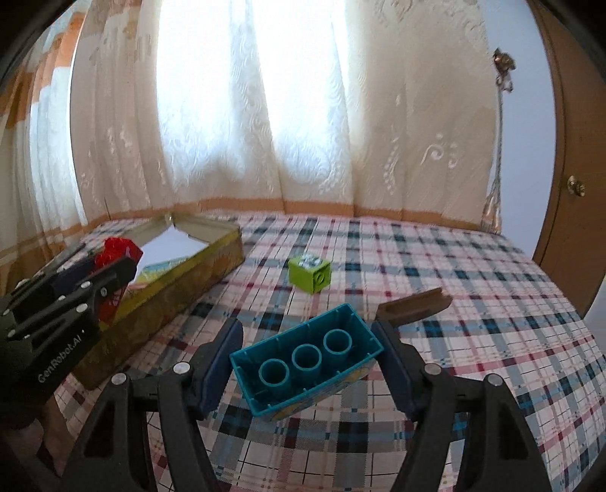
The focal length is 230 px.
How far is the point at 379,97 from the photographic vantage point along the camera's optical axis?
33.3cm

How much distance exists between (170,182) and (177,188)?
1.11 inches

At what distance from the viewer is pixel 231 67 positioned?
0.319 m

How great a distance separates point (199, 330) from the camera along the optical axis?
211mm

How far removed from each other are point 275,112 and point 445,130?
1.080 ft

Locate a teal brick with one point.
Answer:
(303,364)

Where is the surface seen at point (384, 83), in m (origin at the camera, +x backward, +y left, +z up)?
(-0.312, -0.144, 0.322)

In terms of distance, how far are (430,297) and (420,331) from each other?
47 mm

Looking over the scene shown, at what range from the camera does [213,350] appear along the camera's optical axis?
3.19 inches

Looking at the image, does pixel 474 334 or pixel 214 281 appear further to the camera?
pixel 214 281

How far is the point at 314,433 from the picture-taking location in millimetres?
127

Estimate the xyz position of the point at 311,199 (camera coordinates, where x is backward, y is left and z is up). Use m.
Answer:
(-0.468, -0.012, 0.126)

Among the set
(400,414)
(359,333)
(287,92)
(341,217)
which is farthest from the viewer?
(341,217)

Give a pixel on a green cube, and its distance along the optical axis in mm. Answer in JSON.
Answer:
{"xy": [310, 273], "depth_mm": 250}

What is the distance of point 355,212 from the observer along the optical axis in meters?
0.472

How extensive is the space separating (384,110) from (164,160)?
0.487m

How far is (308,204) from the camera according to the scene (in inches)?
18.74

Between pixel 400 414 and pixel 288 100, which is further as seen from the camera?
pixel 288 100

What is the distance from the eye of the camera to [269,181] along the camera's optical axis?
0.459 meters
